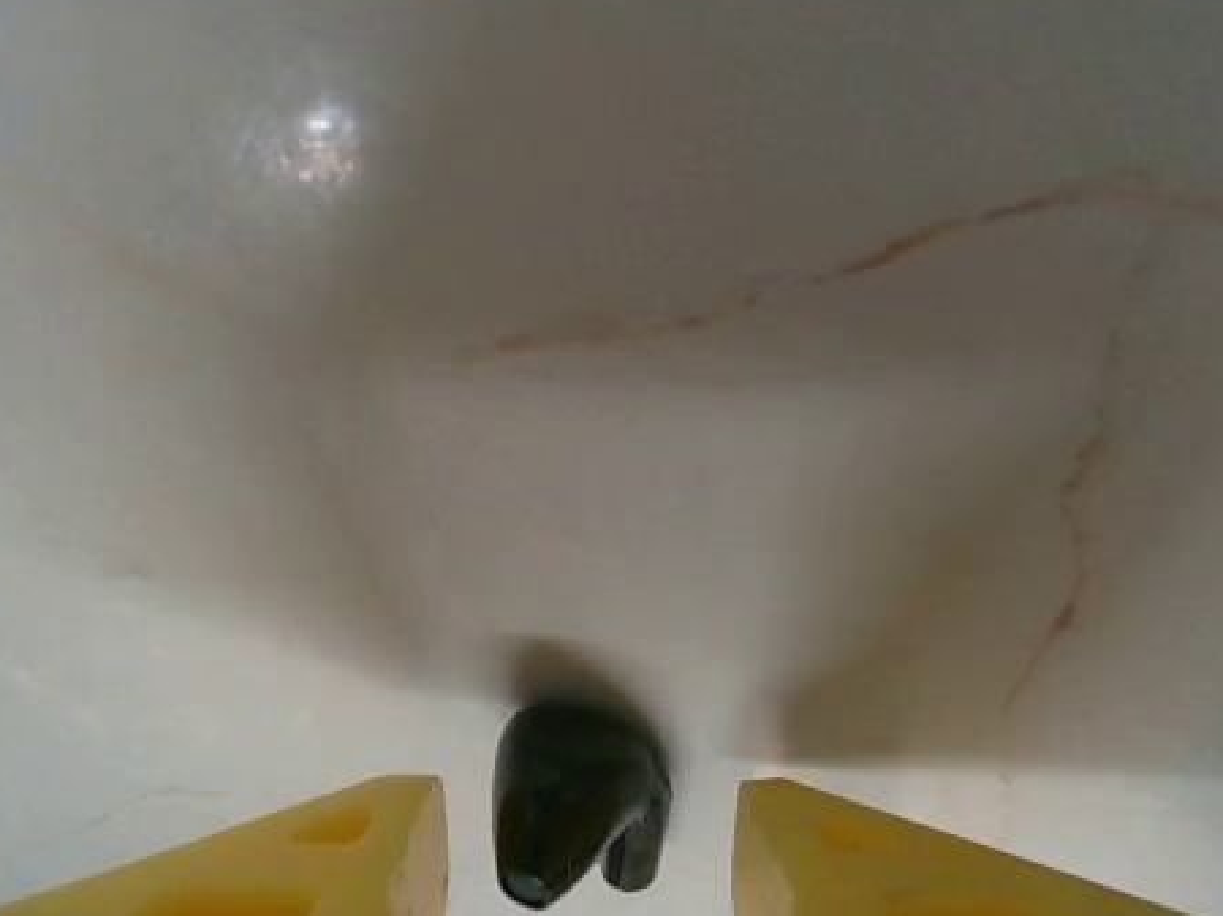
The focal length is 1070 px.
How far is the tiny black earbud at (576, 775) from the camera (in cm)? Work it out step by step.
Physical size ≈ 1.6 cm
Edges: (564, 687), (589, 867)
Apparent size = √((589 − 564)² + (867 − 687)²) = 182 px
Depth = focal length × physical size / apparent size = 1070 × 1.6 / 182 = 9.4 cm
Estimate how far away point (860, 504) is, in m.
0.072
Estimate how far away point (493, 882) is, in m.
0.132
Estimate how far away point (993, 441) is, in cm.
6.5
